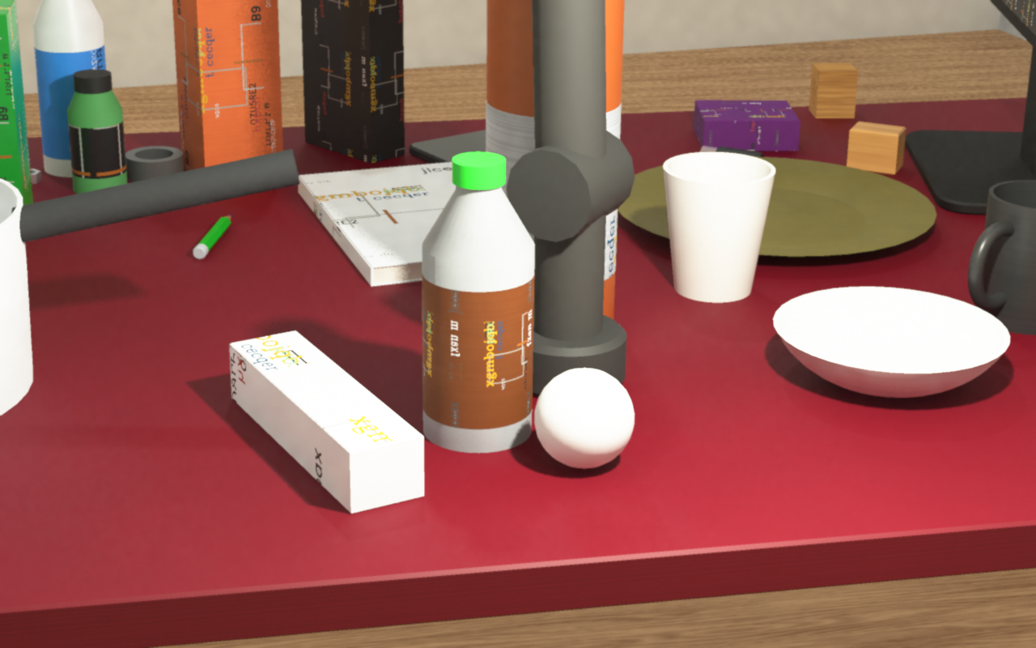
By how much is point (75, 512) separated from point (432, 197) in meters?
0.54

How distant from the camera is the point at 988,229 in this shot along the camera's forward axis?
4.064ft

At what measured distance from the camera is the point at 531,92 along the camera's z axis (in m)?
1.18

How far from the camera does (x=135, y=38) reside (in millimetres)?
4747

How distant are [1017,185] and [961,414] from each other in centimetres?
22.6

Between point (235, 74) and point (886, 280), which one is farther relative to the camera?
point (235, 74)

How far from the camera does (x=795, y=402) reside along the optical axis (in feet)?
3.80

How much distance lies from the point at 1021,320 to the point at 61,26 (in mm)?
795

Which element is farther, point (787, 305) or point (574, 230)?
point (787, 305)

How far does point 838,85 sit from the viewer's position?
1767 mm

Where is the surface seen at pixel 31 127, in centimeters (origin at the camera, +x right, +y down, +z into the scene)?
(-114.8, -46.3, 442.4)

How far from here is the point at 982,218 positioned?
1.50 metres

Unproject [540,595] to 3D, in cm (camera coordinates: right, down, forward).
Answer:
(1.2, 14.1, 97.2)

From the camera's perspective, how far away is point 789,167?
158.4 cm

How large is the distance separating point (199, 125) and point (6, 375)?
0.46 m

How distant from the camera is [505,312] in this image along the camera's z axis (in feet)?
3.47

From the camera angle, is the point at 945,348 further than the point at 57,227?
Yes
